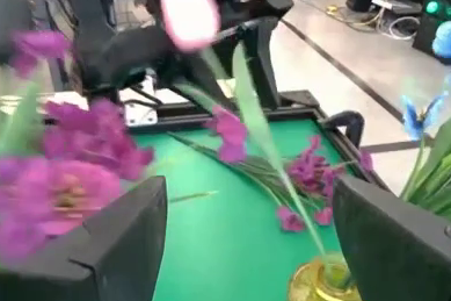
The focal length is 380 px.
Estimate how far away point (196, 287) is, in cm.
39.4
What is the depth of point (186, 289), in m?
0.391
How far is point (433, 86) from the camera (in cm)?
260.9
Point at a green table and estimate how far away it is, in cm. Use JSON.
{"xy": [212, 242], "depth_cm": 44.4}
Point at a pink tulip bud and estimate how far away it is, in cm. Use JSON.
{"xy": [188, 7], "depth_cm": 23.5}
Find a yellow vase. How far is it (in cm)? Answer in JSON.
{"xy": [334, 299], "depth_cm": 28.0}
